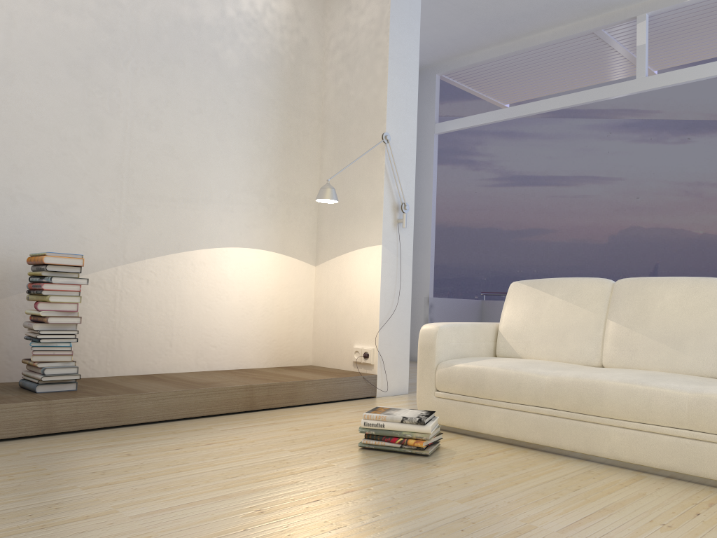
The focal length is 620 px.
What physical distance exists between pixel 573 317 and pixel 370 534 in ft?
6.82

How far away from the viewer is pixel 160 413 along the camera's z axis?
3227 mm

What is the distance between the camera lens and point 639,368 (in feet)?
10.2

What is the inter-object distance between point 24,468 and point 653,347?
2844 mm

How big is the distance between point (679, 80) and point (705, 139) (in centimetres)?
583

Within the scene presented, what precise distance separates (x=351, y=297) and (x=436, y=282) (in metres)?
6.26

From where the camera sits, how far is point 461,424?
10.5 ft

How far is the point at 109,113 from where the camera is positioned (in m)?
3.78

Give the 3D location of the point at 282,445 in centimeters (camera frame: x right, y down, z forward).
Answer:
(-35, 80, 284)

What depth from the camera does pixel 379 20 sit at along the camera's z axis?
15.2 feet

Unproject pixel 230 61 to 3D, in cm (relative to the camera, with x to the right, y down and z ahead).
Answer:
(-91, -147, 440)

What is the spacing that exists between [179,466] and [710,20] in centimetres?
625

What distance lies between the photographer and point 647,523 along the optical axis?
1954 mm

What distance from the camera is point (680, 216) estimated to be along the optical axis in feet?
34.4

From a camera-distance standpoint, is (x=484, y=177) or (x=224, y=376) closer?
(x=224, y=376)

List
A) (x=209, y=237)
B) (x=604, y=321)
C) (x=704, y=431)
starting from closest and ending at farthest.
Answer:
1. (x=704, y=431)
2. (x=604, y=321)
3. (x=209, y=237)

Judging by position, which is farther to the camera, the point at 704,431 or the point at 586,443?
the point at 586,443

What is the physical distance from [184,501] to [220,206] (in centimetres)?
264

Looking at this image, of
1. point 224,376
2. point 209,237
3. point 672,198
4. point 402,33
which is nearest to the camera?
point 224,376

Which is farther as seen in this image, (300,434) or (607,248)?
(607,248)

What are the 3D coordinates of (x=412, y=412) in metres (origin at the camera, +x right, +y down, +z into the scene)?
(0.25, 0.67, 2.91)

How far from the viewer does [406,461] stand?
262 cm

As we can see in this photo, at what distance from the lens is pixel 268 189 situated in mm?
4625
